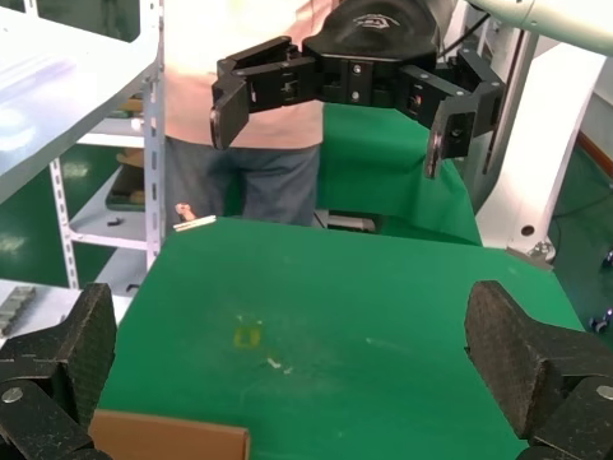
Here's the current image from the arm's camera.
Estimate the real-world distance between the table at <321, 333> and the spot at <546, 86>.
a) 156.2 centimeters
b) 89.4 centimeters
a
How far apart are the spot at <593, 222> and the spot at <450, 348> in real space, point to point?
a) 281.4 centimeters
b) 32.7 centimeters
c) 67.0 centimeters
d) 137.3 centimeters
a
Is it the table at <321, 333> or the spot at <546, 86> that's farther from the camera?
a) the spot at <546, 86>
b) the table at <321, 333>
a
The spot at <182, 396> — depth?
a) 58.2 centimeters
b) 37.5 centimeters
a
how far away is the spot at <556, 70> from the spot at <395, 37>
a) 179.4 centimeters
b) 120.9 centimeters
a
